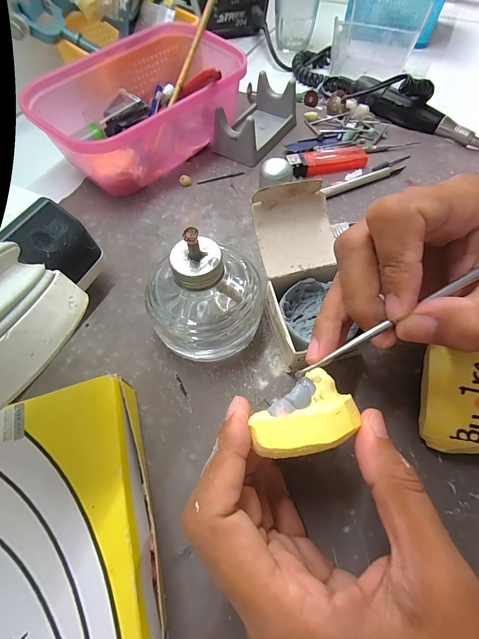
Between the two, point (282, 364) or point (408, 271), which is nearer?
point (408, 271)

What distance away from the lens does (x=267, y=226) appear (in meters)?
0.195

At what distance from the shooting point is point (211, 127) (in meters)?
0.306

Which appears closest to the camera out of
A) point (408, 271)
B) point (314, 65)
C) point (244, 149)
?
point (408, 271)

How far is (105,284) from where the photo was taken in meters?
0.234

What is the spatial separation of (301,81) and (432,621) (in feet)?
1.626

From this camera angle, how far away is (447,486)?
0.163 m

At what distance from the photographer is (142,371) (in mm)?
199

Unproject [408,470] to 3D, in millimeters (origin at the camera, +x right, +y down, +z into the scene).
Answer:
(64, 57, 111)

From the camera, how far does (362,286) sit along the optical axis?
0.425 ft

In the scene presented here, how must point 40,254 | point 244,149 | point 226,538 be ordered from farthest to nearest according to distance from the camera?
point 244,149, point 40,254, point 226,538

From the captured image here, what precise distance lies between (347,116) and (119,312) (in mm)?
325

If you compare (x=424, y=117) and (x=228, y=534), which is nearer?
(x=228, y=534)

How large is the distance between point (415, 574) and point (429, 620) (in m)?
0.011

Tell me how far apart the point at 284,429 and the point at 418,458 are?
0.112 meters

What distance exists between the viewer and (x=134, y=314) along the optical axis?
219 mm

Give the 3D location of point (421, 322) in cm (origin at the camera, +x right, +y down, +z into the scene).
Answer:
(7.5, 0.1, 12.1)

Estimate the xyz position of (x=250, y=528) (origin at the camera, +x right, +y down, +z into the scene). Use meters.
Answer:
(0.004, 0.068, 0.095)

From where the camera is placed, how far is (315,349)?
0.142 metres

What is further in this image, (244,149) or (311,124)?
(311,124)

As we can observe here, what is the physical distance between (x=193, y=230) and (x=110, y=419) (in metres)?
0.105

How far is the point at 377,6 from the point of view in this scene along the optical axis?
0.387 m

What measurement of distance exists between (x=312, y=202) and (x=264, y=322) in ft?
0.290
